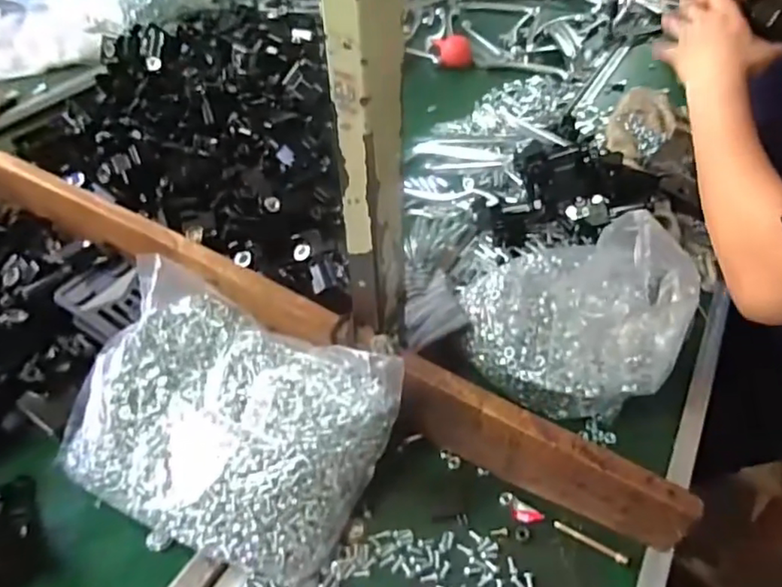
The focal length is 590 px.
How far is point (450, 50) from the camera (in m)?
0.951
